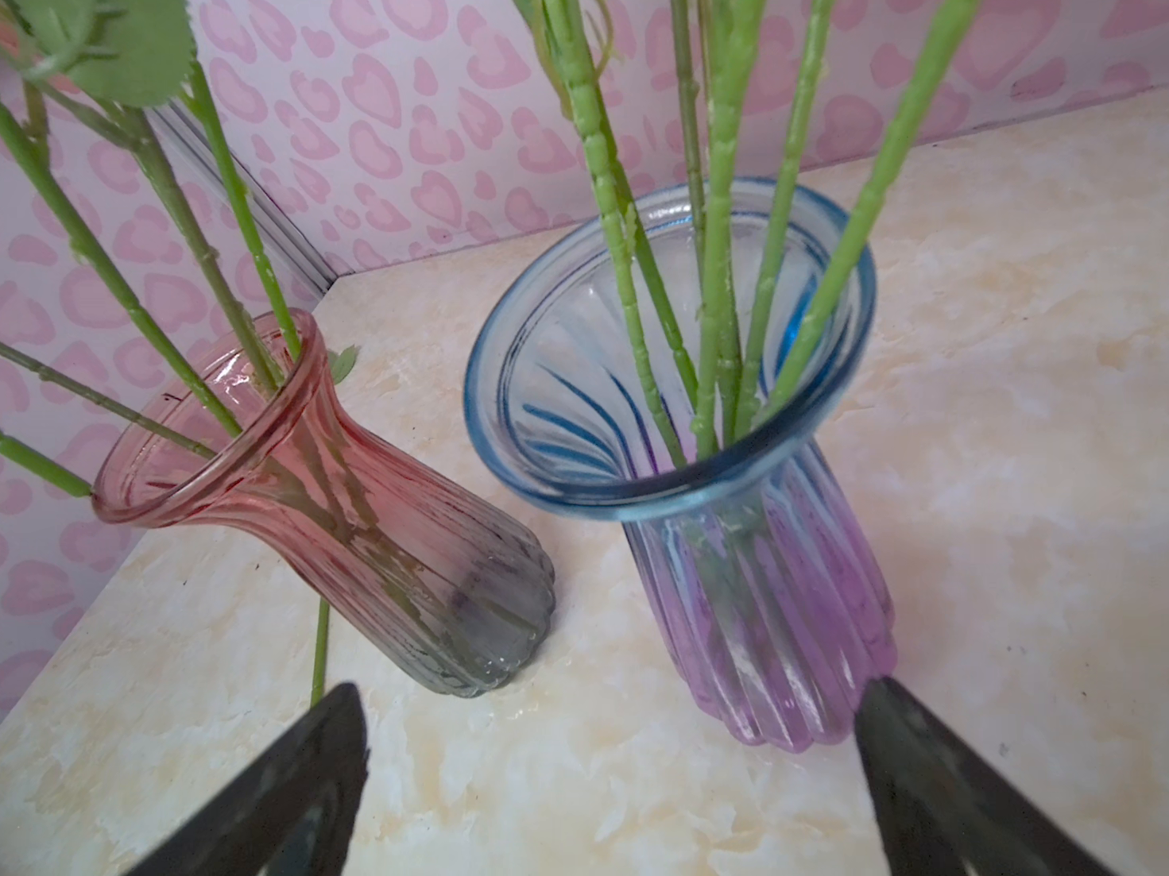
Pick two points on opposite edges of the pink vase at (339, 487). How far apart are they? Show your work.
Physical size ≈ 22.0 cm
Edge pixels: (161, 395), (553, 597)
Size in the image = sqrt((553 - 161)^2 + (597 - 395)^2) = 441 px
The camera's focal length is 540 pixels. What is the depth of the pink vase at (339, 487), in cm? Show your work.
Depth = focal length * physical size / size in the image = 540 * 22.0 / 441 = 26.9 cm
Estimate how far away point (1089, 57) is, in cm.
42.6
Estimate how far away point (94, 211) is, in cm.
63.9
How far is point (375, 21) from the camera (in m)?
0.559
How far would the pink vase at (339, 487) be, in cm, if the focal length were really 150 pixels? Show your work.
Depth = focal length * physical size / size in the image = 150 * 22.0 / 441 = 7.5 cm
